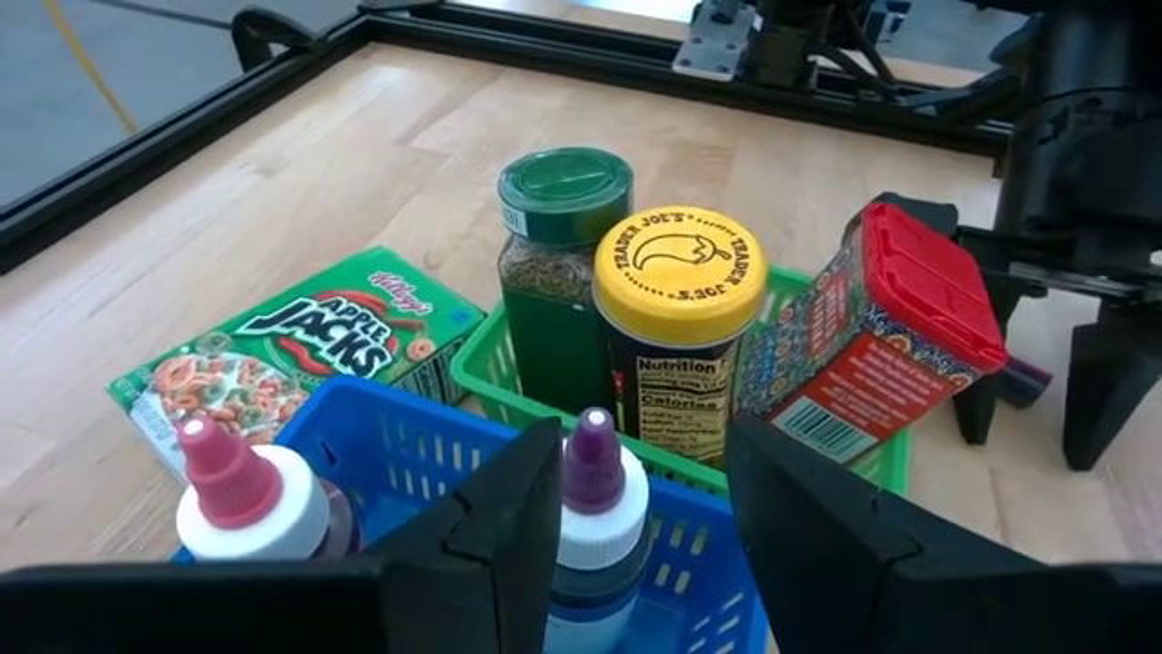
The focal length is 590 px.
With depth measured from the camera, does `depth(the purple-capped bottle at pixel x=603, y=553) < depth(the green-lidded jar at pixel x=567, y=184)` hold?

yes

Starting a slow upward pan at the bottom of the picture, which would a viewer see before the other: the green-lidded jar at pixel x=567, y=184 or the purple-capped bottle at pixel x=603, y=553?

the purple-capped bottle

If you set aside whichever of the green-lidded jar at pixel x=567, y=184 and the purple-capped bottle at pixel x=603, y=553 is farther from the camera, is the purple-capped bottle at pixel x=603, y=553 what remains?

yes

